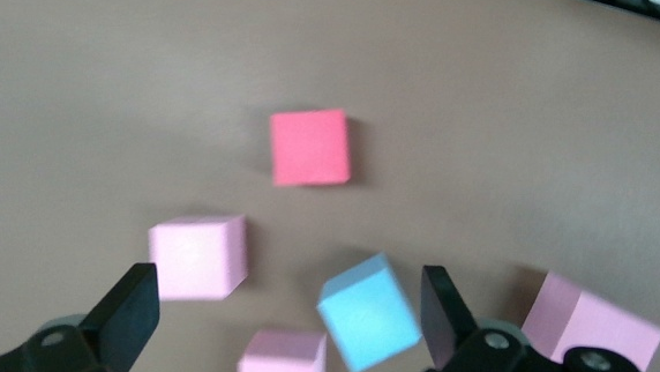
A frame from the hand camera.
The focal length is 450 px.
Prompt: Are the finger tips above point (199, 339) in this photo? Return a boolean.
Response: True.

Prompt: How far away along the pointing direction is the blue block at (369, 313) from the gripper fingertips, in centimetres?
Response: Around 18.0 centimetres to go.

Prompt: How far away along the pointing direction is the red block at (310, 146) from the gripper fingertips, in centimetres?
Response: Around 20.5 centimetres to go.

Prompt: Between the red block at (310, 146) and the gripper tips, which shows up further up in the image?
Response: The red block at (310, 146) is further up in the image.

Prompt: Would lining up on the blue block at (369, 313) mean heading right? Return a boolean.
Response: True

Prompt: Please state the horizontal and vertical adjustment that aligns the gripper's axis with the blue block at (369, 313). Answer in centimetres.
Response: Move 5.1 centimetres to the right and 10.6 centimetres down.

